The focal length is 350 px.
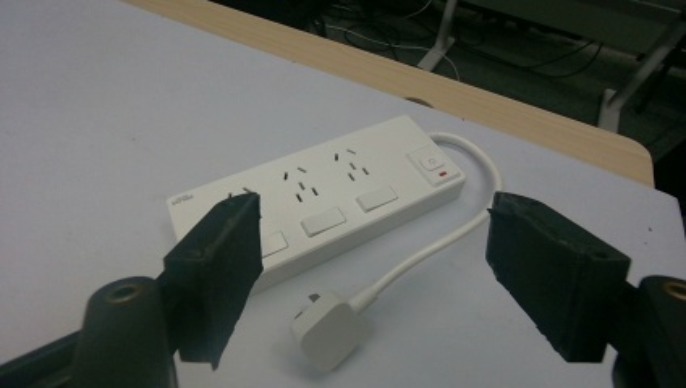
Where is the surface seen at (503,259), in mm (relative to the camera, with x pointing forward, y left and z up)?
(92, -42, -17)

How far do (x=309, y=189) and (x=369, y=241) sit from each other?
0.195 feet

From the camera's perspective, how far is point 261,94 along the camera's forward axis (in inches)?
14.52

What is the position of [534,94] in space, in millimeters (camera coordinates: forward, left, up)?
(1473, -810, 417)

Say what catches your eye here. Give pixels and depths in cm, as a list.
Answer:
- white power strip (324,207): 25.2 cm
- white plug (324,328): 19.2 cm

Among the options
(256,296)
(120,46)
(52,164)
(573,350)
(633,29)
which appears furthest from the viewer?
(633,29)

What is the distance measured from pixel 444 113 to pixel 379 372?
25.5cm

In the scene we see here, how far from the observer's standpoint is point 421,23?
1850mm

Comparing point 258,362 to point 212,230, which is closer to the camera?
point 212,230

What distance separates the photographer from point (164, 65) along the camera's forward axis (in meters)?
0.393

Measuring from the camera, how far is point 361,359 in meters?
0.214

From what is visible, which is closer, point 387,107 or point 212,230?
point 212,230

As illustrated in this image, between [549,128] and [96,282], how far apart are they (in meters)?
0.452

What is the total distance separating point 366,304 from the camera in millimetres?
208

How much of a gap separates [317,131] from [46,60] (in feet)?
1.063

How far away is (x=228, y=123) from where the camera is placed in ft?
1.111

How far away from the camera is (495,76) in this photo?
154.6cm

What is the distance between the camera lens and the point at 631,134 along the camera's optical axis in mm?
1330
